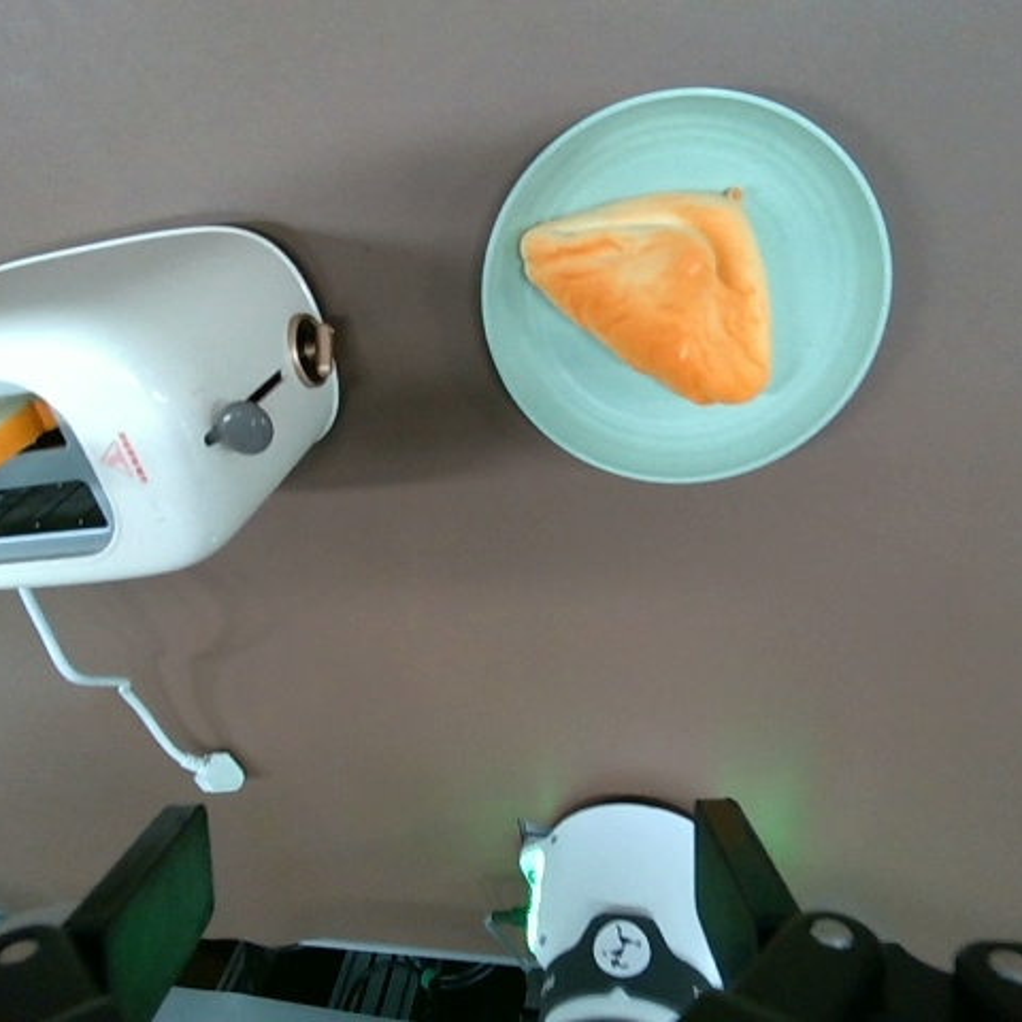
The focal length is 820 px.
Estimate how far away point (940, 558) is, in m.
0.484
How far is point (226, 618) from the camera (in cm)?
61.2
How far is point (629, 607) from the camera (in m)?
0.543
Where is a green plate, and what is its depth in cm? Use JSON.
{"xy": [842, 318], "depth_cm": 41.1}
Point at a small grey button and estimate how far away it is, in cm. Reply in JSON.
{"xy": [243, 431], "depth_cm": 34.6}
